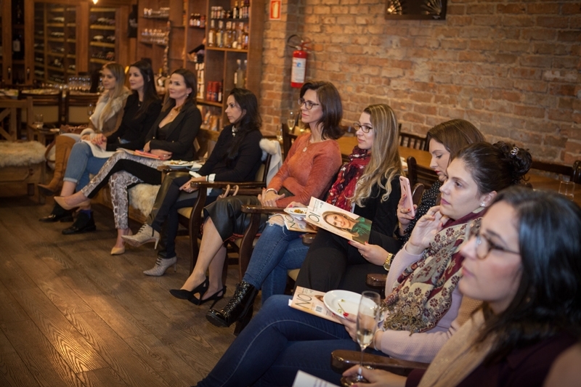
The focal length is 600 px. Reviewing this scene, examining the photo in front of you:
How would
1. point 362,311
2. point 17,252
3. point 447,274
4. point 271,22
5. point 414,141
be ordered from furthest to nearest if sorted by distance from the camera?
1. point 271,22
2. point 414,141
3. point 17,252
4. point 447,274
5. point 362,311

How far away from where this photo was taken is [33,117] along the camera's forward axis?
19.5ft

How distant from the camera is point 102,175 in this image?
4.39 meters

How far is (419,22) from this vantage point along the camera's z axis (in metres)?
4.99

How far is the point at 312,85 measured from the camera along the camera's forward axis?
344 cm

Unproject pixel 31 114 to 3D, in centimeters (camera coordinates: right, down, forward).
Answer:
(-255, -78, 587)

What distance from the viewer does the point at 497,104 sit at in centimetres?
442

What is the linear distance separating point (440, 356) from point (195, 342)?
173cm

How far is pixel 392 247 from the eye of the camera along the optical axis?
2.71 m

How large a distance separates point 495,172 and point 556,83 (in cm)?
243

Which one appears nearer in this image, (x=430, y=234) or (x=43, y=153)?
(x=430, y=234)

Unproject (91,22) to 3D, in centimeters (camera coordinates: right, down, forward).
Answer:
(-317, -271, 947)

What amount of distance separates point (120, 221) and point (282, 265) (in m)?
1.72

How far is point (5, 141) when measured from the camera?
5.64 m

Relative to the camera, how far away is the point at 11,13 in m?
8.72

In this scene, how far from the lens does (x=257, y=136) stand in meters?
3.92

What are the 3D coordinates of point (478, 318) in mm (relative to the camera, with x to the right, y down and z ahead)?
(474, 314, 1498)

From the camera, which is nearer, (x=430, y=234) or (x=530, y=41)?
(x=430, y=234)

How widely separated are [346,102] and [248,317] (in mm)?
3150

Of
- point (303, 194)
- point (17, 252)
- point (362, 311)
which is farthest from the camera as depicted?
point (17, 252)

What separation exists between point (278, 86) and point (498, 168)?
14.3 feet

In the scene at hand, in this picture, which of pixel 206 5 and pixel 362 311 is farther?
pixel 206 5

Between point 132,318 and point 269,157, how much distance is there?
1341 mm
